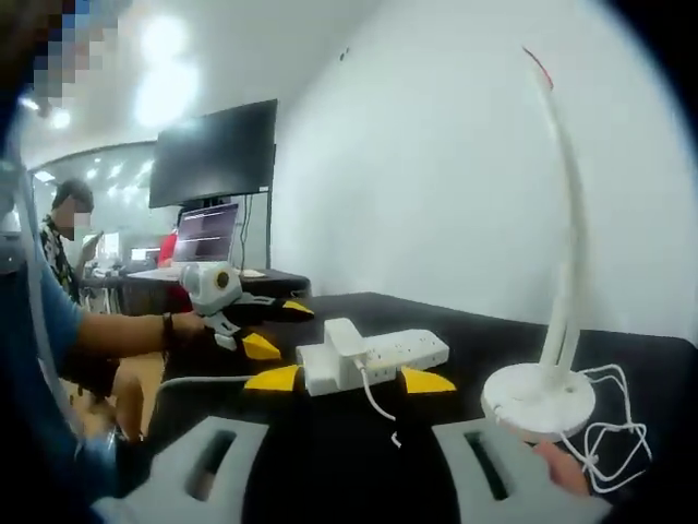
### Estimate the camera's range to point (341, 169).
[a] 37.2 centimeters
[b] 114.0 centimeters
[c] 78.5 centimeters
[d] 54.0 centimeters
[b] 114.0 centimeters

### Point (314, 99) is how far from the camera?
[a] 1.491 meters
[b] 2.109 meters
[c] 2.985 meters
[a] 1.491 meters

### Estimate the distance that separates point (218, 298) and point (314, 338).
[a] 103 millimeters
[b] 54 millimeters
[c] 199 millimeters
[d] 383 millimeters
[c] 199 millimeters

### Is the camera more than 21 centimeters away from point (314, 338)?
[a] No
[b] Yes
[b] Yes

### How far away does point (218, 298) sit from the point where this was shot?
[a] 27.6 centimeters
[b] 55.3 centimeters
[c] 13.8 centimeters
[a] 27.6 centimeters

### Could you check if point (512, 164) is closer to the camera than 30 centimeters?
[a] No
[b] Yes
[a] No

